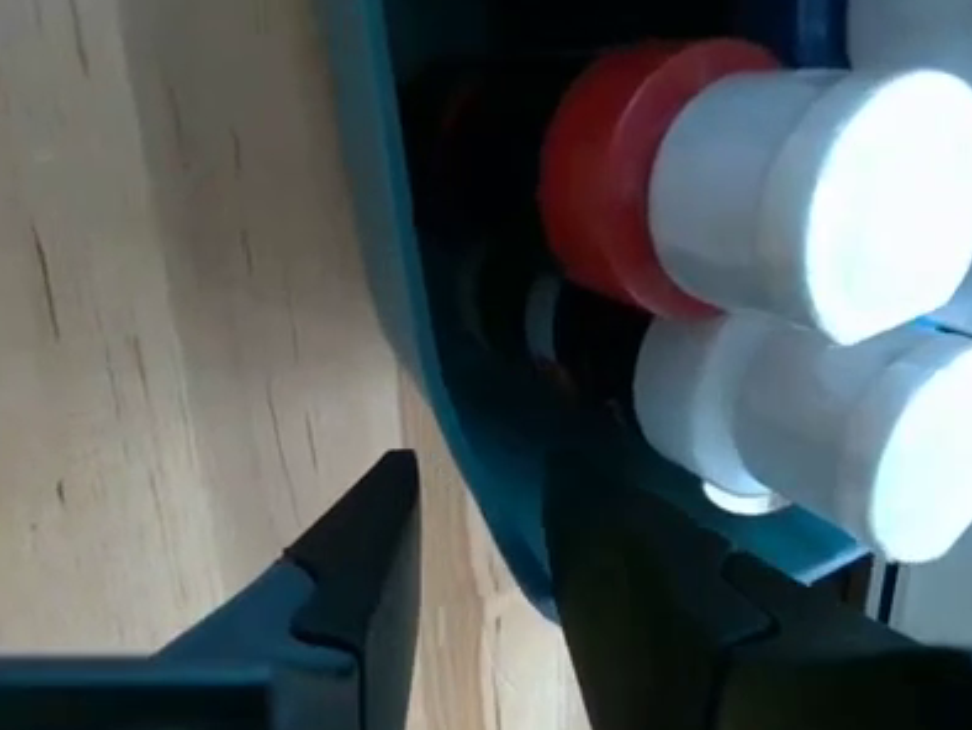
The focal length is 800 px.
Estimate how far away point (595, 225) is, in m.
0.090
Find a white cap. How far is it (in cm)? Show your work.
Pixel: (822, 183)
Edges: (819, 328), (825, 69)
Size in the image = √((825 − 819)² + (328 − 69)²) = 259 px
Physical size ≈ 2.4 cm
Depth = focal length × physical size ÷ size in the image = 800 × 2.4 ÷ 259 = 7.4 cm
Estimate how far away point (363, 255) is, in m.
0.155
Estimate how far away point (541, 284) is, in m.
0.117
